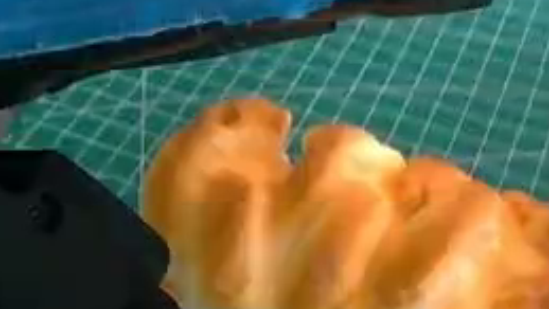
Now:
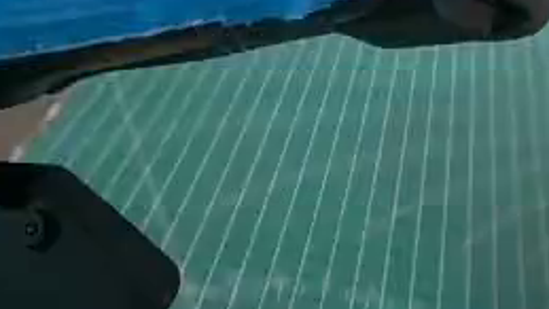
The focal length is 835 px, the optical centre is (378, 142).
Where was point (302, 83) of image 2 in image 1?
[374, 34]
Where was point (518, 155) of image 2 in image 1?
out of view
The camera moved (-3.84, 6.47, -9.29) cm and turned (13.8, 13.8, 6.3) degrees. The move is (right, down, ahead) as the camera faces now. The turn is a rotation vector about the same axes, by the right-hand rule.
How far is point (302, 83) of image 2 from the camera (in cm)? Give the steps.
Same point in image 1: (374, 34)
Lens distortion: small
Without the rotation = (374, 34) rotated by (-13.8, -13.8, -6.3) degrees = (167, 249)
Parallax in y = 249 - 83 = 166 px
Pixels from centre = 249 - 142 = 107 px
Depth = (focal length · move down - pixels from centre · move ahead) / parallax = (835 · 6.47 - 107 · (-9.29)) / 166 = (5402.45 - (-994.03)) / 166 = 6396.48 / 166 = 38.5 cm
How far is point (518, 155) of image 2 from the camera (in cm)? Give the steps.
Same point in image 1: out of view, so can't triangulate
Depth ≈ 35.9 cm
